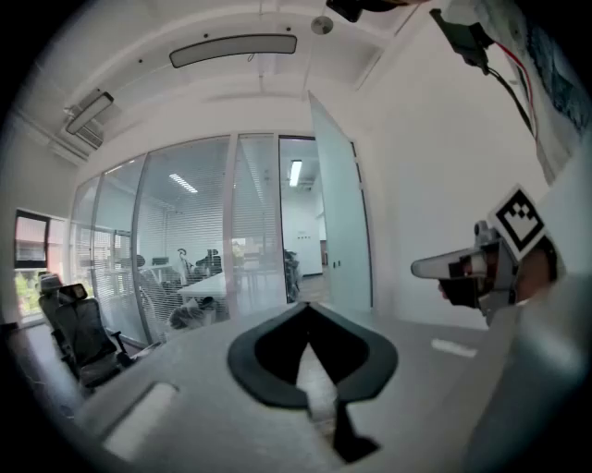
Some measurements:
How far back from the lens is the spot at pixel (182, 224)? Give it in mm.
997 mm
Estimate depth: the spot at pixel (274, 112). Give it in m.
1.234 m
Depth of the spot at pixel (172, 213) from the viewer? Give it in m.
0.984 m
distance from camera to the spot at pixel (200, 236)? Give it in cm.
102.0 cm
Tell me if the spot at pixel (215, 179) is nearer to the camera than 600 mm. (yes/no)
no
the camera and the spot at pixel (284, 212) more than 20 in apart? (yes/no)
yes
